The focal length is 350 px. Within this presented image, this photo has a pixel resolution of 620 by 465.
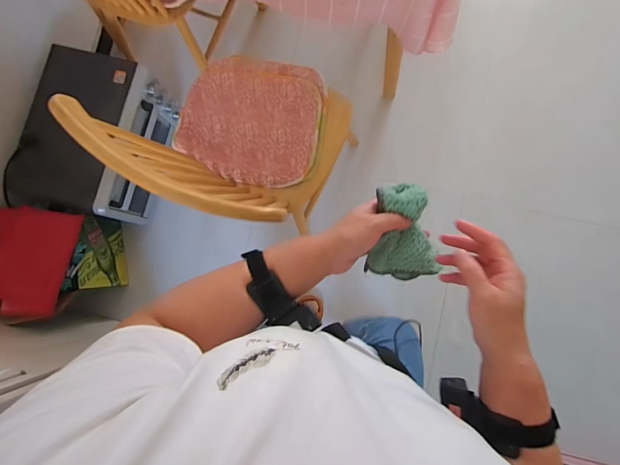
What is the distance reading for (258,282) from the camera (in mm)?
390

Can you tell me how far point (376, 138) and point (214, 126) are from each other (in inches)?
28.24

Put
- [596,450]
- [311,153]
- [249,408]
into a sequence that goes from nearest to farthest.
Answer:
[249,408] → [311,153] → [596,450]

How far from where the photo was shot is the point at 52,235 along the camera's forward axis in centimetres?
113.2

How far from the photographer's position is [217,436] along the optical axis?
0.639 feet

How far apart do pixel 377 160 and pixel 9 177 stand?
1.327 m

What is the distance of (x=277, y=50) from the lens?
57.24 inches

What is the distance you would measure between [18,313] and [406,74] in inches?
60.59

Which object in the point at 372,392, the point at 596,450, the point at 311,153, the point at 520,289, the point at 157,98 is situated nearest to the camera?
the point at 372,392

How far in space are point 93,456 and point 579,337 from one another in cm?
194.4

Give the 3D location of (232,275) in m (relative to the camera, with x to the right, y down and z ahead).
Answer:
(-0.085, 0.047, 0.388)

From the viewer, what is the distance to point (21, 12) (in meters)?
1.091

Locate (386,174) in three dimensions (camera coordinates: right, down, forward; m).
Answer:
(0.322, -0.244, 1.497)

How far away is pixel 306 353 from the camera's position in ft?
0.941

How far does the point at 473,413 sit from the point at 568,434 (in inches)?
63.90

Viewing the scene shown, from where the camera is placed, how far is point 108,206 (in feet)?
3.740

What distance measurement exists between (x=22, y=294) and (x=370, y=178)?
1281 mm

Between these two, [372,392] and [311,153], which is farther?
[311,153]

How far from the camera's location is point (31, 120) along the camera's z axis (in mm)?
1177

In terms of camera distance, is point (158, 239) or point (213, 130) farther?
point (158, 239)

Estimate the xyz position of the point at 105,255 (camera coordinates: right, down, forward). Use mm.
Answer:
(-760, 87, 1317)

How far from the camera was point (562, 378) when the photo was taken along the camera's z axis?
5.235 feet
